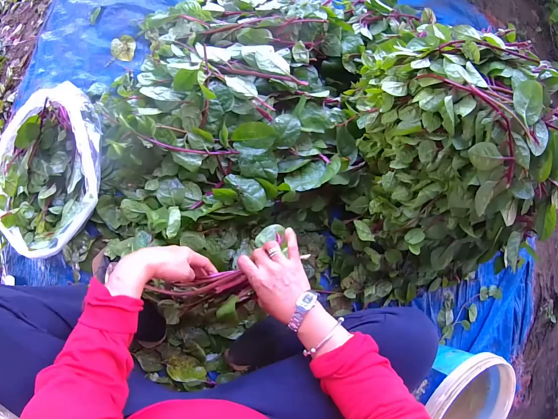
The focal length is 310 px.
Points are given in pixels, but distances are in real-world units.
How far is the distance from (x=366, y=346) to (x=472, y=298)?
72.2 centimetres

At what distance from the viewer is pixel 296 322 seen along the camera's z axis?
0.389 meters

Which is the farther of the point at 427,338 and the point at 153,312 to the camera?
the point at 153,312

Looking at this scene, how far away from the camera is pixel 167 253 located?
41.7cm

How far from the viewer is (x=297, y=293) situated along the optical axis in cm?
41.2

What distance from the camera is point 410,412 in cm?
28.6

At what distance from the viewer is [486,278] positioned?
2.834 ft

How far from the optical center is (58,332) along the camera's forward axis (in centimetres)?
34.2

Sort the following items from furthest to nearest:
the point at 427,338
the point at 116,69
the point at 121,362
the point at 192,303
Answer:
the point at 116,69 > the point at 192,303 > the point at 427,338 > the point at 121,362

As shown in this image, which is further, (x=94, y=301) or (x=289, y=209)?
(x=289, y=209)

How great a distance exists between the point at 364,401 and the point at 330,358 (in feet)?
0.244

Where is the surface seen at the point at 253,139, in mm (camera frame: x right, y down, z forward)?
(-49, -139, 610)

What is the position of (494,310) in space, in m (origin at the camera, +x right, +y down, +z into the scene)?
(0.758, 0.330, 0.843)

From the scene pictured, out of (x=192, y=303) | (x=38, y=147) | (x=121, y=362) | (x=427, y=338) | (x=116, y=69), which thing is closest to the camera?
(x=121, y=362)

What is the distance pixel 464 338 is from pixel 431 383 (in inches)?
15.46

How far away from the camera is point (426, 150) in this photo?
513 millimetres

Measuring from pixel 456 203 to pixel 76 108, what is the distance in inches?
31.19

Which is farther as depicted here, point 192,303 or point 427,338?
point 192,303

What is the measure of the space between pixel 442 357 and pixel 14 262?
1.091 meters

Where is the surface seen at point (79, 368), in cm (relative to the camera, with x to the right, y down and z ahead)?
(-21.7, 18.0, 26.1)

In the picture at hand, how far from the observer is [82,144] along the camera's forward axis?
506mm

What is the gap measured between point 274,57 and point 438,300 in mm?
792

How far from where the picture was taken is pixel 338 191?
737 mm
